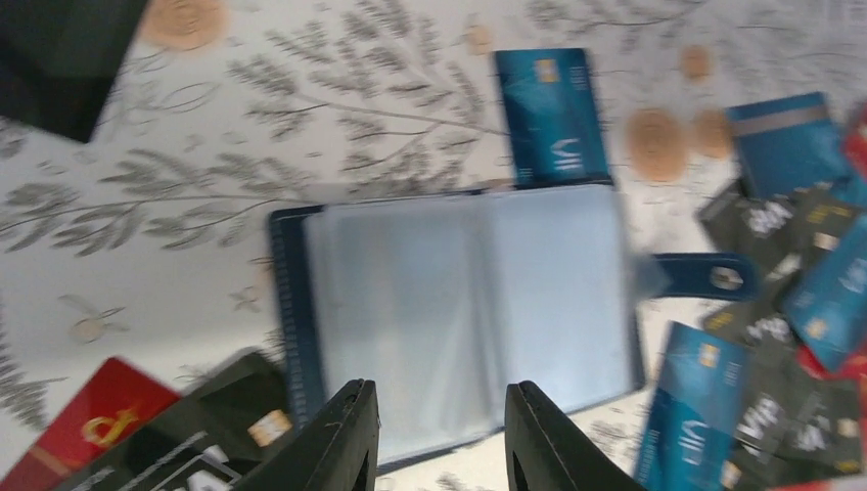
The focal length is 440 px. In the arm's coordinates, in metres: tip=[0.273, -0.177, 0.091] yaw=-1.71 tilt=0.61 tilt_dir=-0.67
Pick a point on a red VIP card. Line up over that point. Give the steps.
Red VIP card: pixel (122, 398)
Going straight down, the gripper lands at: (379, 354)
Gap right in the picture ≈ -0.085 m
Gap up in the picture ≈ -0.012 m
Picture right, in the arm's axes = (cos(yaw), sin(yaw)) = (cos(-1.71), sin(-1.71)) = (-0.139, -0.990)
Picture up, in the arm's axes = (-sin(yaw), cos(yaw)) = (0.990, -0.139)
Move = gap right · picture right + gap up · picture up = -0.085 · (-0.139, -0.990) + (-0.012) · (0.990, -0.139) = (0.000, 0.086) m
Target = tip + move = (0.273, -0.177) + (0.000, 0.086) = (0.273, -0.091) m
Distance to move = √(0.000² + 0.086²) = 0.086 m
Lined up before the move (within 0.02 m)? 0.086 ≥ 0.02, so no
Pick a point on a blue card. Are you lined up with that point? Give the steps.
Blue card: pixel (696, 408)
Going straight down, the gripper lands at: (379, 354)
Gap right in the picture ≈ 0.164 m
Gap up in the picture ≈ -0.039 m
Picture right, in the arm's axes = (cos(yaw), sin(yaw)) = (cos(-1.71), sin(-1.71)) = (-0.139, -0.990)
Picture up, in the arm's axes = (-sin(yaw), cos(yaw)) = (0.990, -0.139)
Move = gap right · picture right + gap up · picture up = 0.164 · (-0.139, -0.990) + (-0.039) · (0.990, -0.139) = (-0.061, -0.157) m
Target = tip + move = (0.273, -0.177) + (-0.061, -0.157) = (0.212, -0.334) m
Distance to move = √((-0.061)² + (-0.157)²) = 0.168 m
Lined up (within 0.02 m)? 0.168 ≥ 0.02, so no
